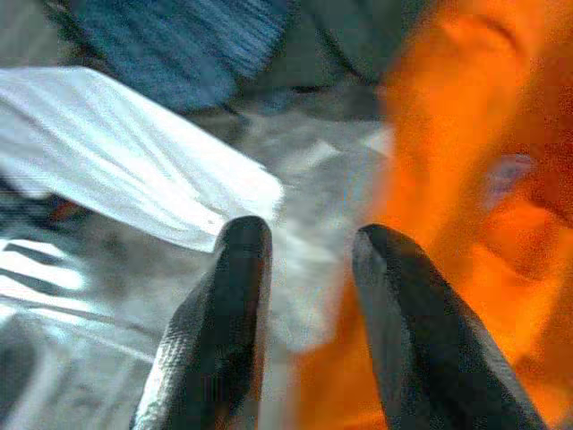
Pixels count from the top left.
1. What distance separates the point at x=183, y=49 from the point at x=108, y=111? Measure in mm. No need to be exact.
288 mm.
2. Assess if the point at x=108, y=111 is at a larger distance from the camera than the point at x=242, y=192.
No.
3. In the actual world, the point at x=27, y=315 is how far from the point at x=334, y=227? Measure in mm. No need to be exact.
774 mm.
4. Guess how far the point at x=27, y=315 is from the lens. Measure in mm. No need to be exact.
851 mm.
